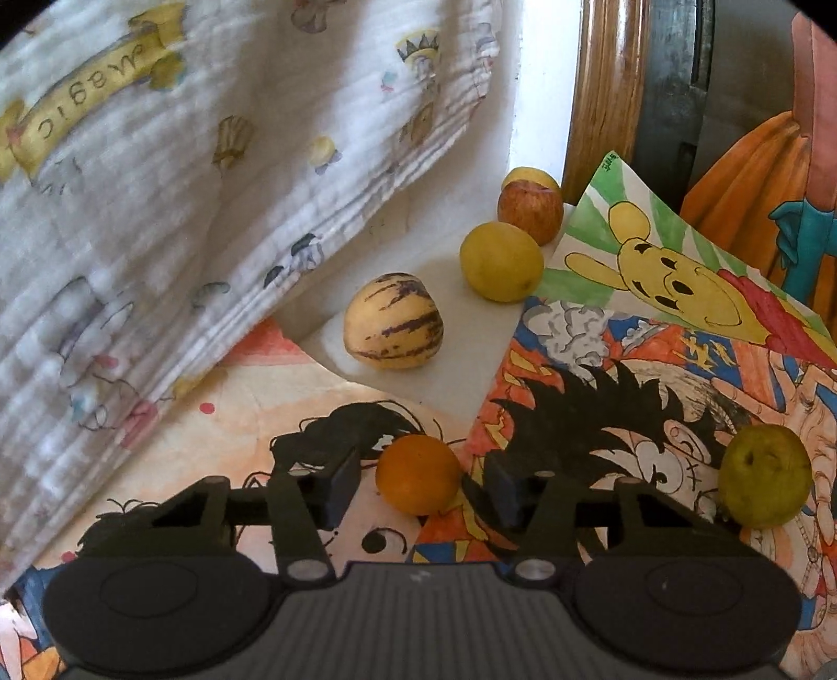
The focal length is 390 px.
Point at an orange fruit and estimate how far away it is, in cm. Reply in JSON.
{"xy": [419, 474], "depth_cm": 14.7}
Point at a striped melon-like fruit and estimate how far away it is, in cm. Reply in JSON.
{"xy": [394, 328], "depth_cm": 19.1}
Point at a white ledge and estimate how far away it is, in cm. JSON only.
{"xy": [455, 366], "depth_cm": 22.1}
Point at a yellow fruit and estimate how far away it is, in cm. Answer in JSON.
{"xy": [501, 262], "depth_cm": 24.6}
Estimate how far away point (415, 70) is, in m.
0.165
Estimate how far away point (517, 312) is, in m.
0.263
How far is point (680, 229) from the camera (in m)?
0.364
